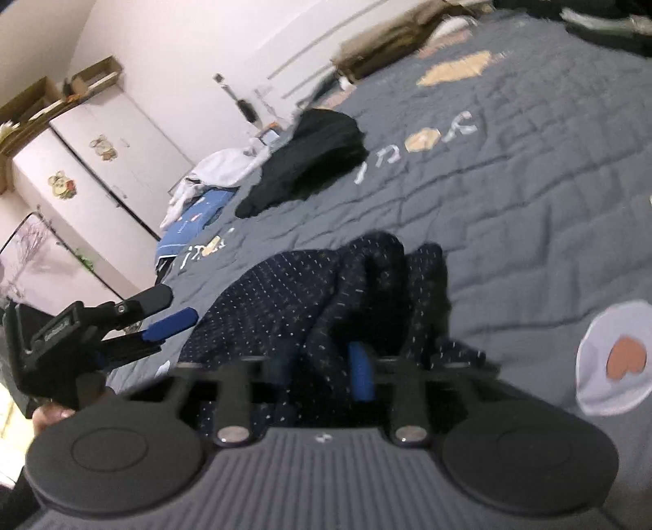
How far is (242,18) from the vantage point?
4.324ft

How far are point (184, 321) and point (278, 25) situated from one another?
1.85 meters

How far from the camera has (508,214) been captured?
0.706ft

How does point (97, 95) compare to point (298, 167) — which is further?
point (97, 95)

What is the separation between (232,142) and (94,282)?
1.54m

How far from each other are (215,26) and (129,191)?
4.290 ft

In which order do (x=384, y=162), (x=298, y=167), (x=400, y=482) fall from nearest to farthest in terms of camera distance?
(x=400, y=482) < (x=384, y=162) < (x=298, y=167)

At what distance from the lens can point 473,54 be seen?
0.57m

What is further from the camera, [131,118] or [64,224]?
[131,118]

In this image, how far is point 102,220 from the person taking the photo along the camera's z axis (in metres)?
1.67

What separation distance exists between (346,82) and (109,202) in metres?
1.74

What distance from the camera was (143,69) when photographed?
1675mm

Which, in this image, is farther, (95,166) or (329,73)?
(95,166)

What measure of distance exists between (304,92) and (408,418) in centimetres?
188.8

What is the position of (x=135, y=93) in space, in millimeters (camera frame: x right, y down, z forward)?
(-1576, -1512, 1854)

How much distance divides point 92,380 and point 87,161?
2.23 m

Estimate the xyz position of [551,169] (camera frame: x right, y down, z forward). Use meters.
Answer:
(0.208, -0.094, 0.205)

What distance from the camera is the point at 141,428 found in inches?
2.02

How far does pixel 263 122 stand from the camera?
75.30 inches

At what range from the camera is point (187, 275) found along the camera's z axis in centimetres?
68.7

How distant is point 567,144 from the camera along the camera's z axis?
8.00 inches

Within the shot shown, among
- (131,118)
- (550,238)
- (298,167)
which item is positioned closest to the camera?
(550,238)

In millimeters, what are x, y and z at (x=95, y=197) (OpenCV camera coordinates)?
(-1585, -525, 1630)
